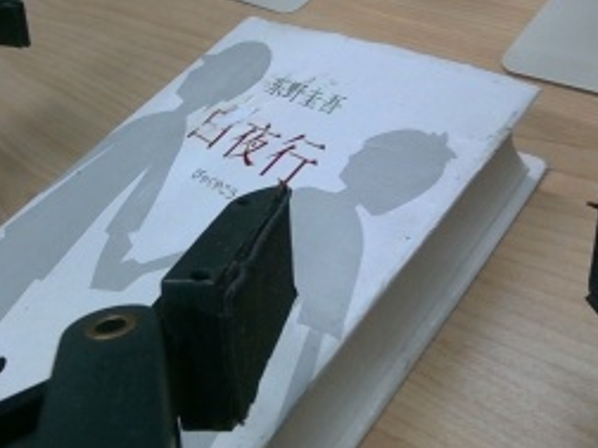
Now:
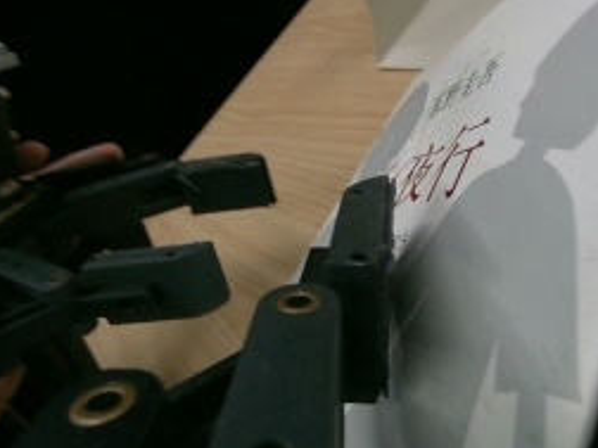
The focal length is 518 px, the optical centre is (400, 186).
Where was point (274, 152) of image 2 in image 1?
[87, 45]
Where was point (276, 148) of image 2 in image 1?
[91, 41]
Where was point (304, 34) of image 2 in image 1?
out of view
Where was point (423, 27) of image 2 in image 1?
out of view
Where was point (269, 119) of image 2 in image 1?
[91, 12]
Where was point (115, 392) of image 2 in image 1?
on the gripper
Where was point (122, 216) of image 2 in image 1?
out of view
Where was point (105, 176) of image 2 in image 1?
out of view
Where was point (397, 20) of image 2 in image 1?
out of view
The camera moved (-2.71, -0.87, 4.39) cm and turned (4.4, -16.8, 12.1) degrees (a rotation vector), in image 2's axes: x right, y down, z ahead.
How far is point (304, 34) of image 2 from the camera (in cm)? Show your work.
Same point in image 1: out of view, so can't triangulate
Depth ≈ 48.2 cm
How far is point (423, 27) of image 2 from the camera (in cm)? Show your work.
Same point in image 1: out of view, so can't triangulate
Depth ≈ 33.8 cm
